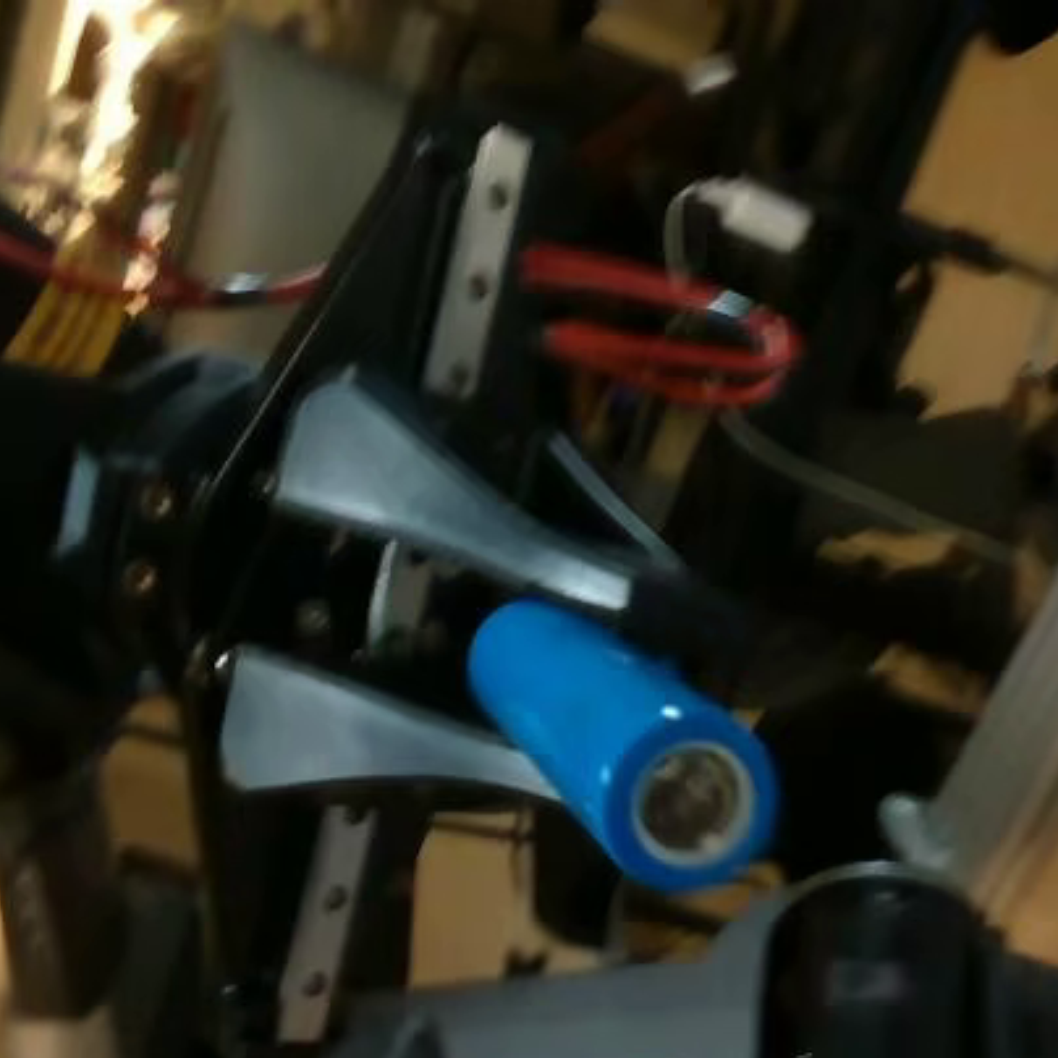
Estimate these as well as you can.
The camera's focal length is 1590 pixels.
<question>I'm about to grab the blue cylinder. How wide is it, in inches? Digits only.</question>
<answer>0.8</answer>
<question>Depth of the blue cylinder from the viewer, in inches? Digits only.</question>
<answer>6.8</answer>
